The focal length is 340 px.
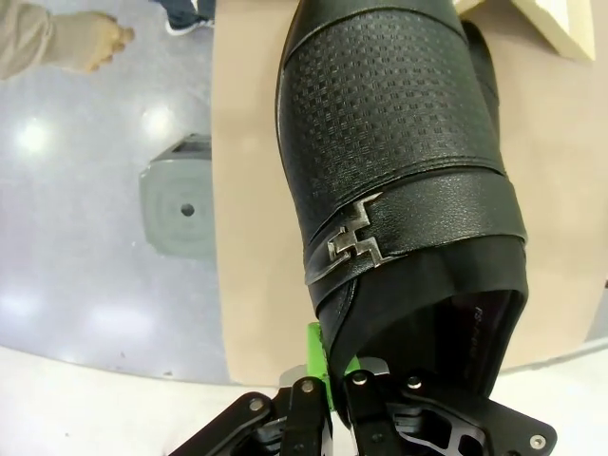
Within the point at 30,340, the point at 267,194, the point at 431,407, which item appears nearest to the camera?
the point at 431,407

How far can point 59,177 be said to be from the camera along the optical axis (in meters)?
1.127

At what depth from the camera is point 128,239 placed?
1235 millimetres

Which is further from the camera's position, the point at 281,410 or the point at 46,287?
the point at 46,287

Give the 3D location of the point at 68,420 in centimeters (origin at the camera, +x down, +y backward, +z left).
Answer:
(84.3, -122.2, 117.6)

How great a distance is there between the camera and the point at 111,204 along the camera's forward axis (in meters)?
1.185

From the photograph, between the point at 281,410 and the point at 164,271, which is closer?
the point at 281,410

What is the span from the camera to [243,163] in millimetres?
334

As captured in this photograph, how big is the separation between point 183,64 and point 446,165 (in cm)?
122.2

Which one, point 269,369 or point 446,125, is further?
point 269,369

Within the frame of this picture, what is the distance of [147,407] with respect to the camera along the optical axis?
1364 millimetres

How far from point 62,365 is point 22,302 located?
404 mm

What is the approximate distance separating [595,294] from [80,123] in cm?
160.6

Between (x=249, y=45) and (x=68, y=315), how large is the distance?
161.5 cm

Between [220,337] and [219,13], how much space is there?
131.7cm

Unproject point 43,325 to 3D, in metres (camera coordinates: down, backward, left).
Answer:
(0.405, -1.361, 1.380)

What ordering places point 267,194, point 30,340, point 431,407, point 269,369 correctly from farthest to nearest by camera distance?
point 30,340, point 269,369, point 267,194, point 431,407

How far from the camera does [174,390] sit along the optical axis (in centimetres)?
145.8

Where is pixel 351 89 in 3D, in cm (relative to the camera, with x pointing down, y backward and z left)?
(-5.1, -10.4, -1.3)

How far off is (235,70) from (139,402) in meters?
1.596

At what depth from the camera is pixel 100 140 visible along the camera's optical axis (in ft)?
3.601

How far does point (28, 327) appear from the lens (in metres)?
1.364

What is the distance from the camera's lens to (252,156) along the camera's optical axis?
33.1 centimetres
